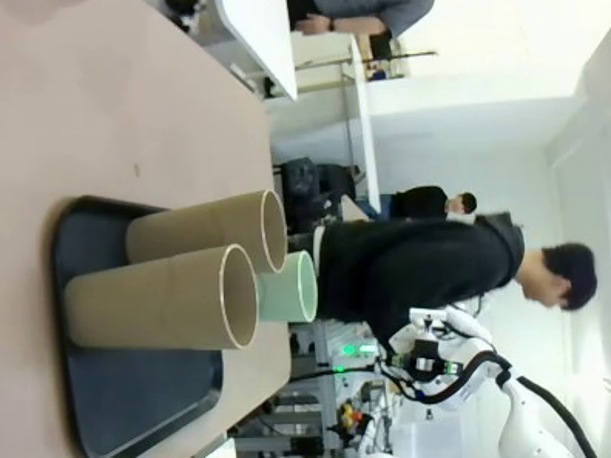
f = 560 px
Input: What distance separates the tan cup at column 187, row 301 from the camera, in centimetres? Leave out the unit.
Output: 42.6
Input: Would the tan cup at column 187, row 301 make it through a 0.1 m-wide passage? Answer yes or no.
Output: yes
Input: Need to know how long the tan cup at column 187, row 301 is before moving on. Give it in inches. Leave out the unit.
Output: 6.6
